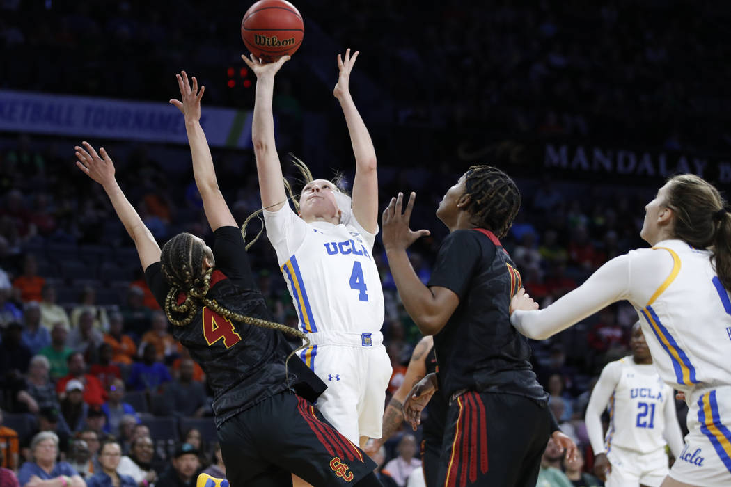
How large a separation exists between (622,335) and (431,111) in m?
8.23

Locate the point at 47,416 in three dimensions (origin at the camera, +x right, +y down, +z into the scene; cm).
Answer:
(-316, 172, 1842)

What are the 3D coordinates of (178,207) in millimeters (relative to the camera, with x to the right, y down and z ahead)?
(-3088, -592, 30641)

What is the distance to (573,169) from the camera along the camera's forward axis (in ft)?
119

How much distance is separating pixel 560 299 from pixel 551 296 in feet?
73.4

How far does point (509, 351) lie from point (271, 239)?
2519 mm

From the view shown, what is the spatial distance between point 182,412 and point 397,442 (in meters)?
2.53

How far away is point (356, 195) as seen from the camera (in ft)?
34.5

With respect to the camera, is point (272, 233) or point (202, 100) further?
point (202, 100)

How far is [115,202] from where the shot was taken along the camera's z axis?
389 inches

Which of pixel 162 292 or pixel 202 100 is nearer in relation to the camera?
pixel 162 292

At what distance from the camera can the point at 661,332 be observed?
739cm

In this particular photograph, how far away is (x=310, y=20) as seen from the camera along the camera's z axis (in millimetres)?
37906

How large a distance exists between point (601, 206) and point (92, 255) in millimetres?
14494

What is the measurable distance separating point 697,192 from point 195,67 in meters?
24.9

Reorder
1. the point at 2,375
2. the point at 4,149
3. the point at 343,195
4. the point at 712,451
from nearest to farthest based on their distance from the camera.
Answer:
the point at 712,451 → the point at 343,195 → the point at 2,375 → the point at 4,149

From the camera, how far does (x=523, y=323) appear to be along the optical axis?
24.6 ft

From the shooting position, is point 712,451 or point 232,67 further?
point 232,67

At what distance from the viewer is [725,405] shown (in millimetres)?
7078

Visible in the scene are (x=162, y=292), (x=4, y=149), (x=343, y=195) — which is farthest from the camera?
(x=4, y=149)

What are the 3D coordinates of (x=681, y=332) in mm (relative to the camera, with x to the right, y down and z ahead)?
(1241, 348, 7273)

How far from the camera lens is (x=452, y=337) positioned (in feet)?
25.1

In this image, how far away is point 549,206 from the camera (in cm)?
3637
